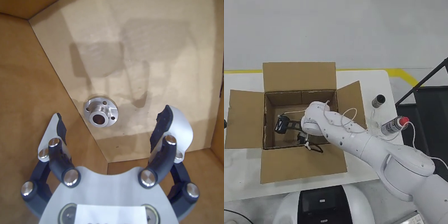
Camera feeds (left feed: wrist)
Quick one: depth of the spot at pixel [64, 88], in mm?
152 mm
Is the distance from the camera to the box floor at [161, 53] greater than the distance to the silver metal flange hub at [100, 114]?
nope
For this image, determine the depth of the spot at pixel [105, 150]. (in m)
0.217 m
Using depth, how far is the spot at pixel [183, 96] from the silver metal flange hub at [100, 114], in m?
0.122 m
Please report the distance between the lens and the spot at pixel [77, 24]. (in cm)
10.7 cm
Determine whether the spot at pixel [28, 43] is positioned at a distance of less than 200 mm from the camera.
yep
